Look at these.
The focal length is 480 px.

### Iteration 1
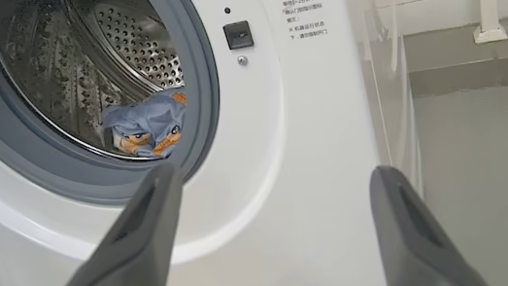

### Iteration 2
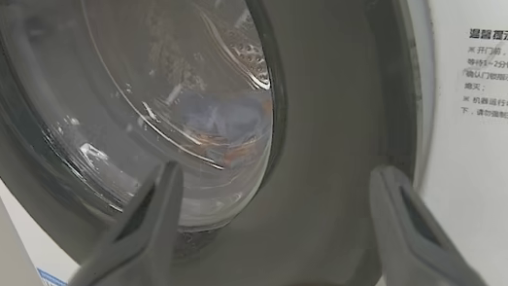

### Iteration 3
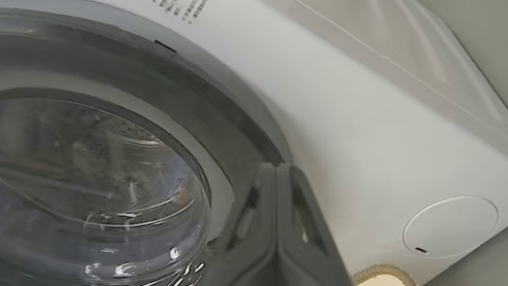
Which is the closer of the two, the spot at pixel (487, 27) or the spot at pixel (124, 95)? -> The spot at pixel (124, 95)
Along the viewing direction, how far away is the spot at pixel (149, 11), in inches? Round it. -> Roughly 14 inches
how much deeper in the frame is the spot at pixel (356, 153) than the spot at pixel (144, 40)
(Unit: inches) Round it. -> Roughly 4 inches
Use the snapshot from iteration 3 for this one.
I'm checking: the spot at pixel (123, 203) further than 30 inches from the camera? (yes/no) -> No
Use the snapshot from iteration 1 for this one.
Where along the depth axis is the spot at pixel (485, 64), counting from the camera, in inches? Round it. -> Roughly 40 inches
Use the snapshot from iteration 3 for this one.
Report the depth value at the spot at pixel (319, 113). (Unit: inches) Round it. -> Roughly 17 inches
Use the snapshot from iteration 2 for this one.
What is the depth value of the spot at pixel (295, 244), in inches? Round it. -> Roughly 11 inches
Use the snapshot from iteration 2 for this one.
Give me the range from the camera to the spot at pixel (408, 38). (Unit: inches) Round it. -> Roughly 8 inches
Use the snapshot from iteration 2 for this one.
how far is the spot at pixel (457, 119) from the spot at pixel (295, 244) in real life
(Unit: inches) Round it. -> Roughly 5 inches
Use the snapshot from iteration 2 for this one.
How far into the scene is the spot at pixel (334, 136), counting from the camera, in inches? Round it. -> Roughly 9 inches
